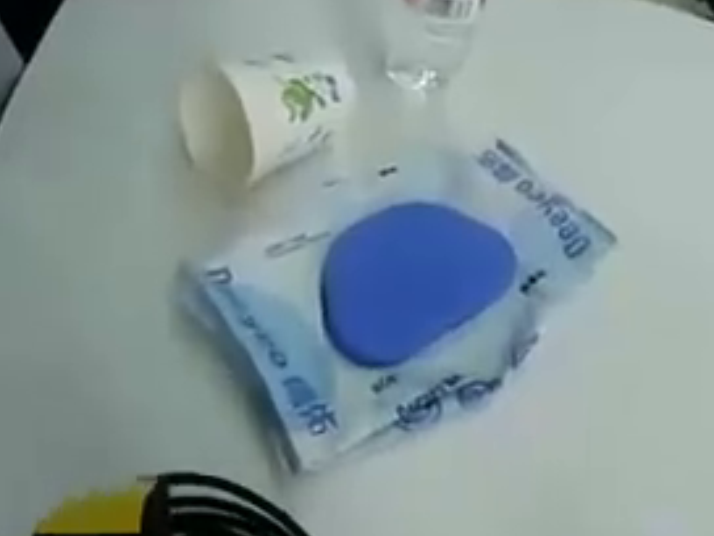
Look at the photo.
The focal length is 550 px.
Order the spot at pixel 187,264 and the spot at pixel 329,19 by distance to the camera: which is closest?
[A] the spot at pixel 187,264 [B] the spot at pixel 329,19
A

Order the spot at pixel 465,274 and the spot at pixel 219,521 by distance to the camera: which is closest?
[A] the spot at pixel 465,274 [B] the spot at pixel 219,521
B

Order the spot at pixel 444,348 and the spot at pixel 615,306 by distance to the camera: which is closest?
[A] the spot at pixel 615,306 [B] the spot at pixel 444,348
B

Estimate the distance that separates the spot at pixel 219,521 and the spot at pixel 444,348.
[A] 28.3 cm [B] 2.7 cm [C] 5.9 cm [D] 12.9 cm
D

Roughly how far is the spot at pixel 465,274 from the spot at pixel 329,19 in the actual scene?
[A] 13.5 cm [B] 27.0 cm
B

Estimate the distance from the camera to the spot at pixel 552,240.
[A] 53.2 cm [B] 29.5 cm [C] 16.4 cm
B

